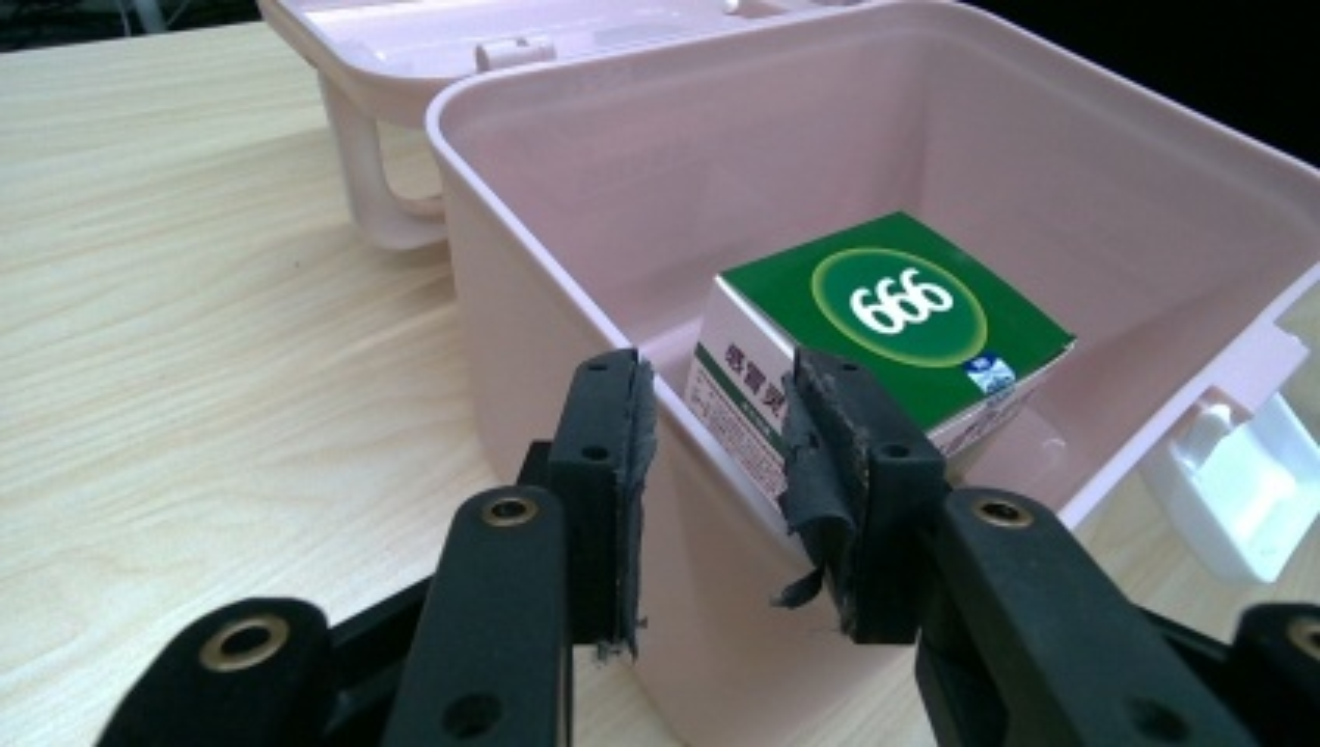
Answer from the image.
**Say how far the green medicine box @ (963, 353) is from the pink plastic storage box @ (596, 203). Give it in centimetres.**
12 centimeters.

